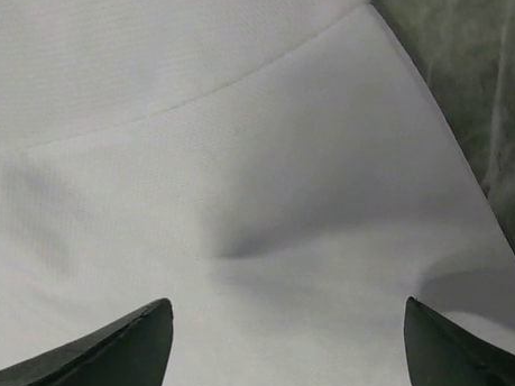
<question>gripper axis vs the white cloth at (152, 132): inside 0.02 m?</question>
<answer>No</answer>
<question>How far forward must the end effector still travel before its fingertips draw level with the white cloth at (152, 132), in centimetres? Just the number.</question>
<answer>4.2</answer>
